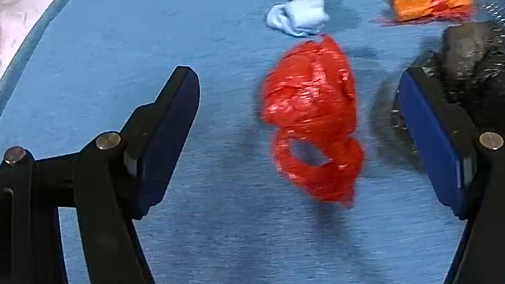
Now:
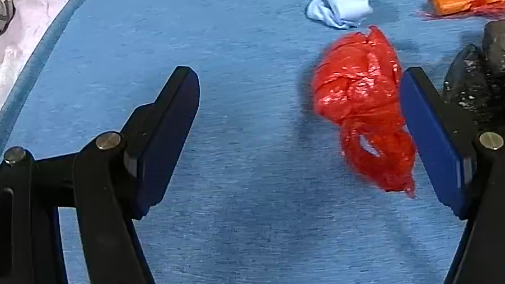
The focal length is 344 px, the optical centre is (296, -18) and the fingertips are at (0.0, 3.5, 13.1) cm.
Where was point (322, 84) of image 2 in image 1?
[270, 93]
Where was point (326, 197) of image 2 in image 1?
[274, 204]
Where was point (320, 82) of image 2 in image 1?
[268, 90]
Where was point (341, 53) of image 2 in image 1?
[289, 62]
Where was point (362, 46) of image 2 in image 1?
[312, 55]
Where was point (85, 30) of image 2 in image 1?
[58, 40]
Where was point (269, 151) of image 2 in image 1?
[223, 157]
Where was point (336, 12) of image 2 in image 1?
[293, 20]
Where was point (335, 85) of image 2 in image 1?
[281, 94]
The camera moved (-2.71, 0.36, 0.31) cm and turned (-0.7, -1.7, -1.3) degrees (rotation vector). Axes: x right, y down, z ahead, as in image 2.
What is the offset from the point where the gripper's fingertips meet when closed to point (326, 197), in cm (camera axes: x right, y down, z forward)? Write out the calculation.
Match in image 1: (274, 204)
Lens distortion: too large to triangulate
Depth ~ 16.8 cm
Right of the camera ~ 1.7 cm
Down from the camera ~ 12.2 cm
From the fingertips = (right, down, depth) - fingertips = (1.7, 12.2, 16.8) - (0.0, 3.5, 13.1) = (1.7, 8.7, 3.7) cm
If I closed now, would that point be between the fingertips? no
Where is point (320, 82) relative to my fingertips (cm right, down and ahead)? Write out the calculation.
Match in image 1: (268, 90)
Lens distortion: small
Corrected for the turn = (268, 90) rotated by (0.7, 1.7, 1.3) degrees = (276, 85)
Shift in x = 276 - 320 = -44 px
Pixels from centre = 276 - 296 = -20 px
Depth = (focal length * move right - pixels from centre * move ahead) / shift = (344 * (-2.71) - (-20) * 0.31) / (-44) = (-932.24 - (-6.2)) / (-44) = -926.04 / (-44) = 21.0 cm
Right of the camera = (x - centre x) * depth / focal length = (320 - 296) * 21.0 / 344 = 1.5 cm
Down from the camera = (y - centre y) * depth / focal length = (82 - (-18)) * 21.0 / 344 = 6.1 cm
From the fingertips = (right, down, depth) - fingertips = (1.5, 6.1, 21.0) - (0.0, 3.5, 13.1) = (1.5, 2.6, 7.9) cm
If I closed now, would that point be between the fingertips? no
